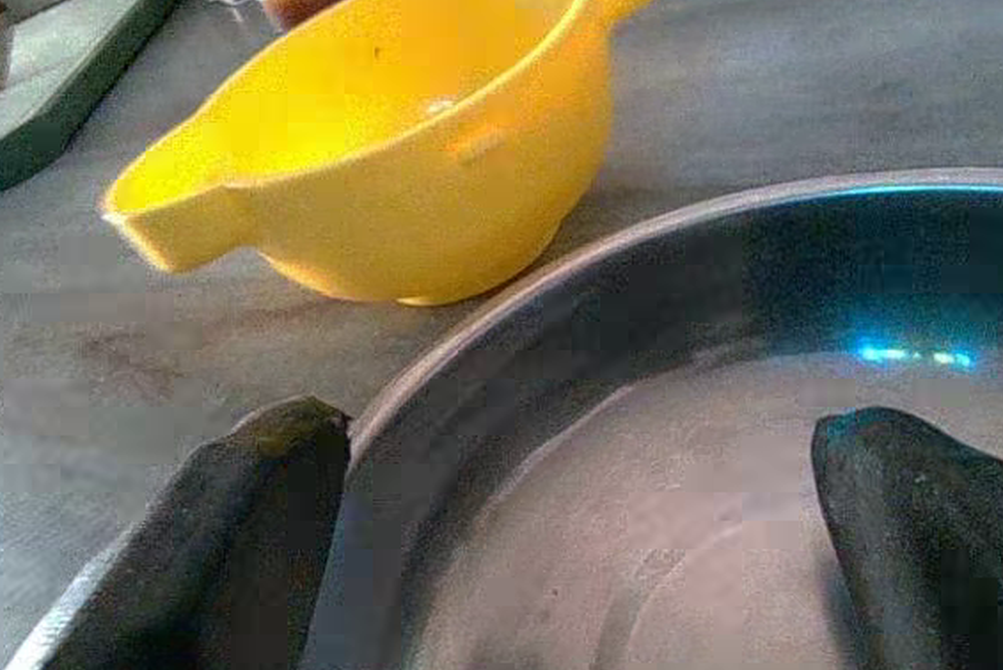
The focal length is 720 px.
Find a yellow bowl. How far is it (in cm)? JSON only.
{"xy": [402, 150], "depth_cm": 12.8}
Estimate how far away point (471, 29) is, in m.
0.194
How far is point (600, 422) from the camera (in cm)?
13.2
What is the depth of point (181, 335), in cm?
22.4
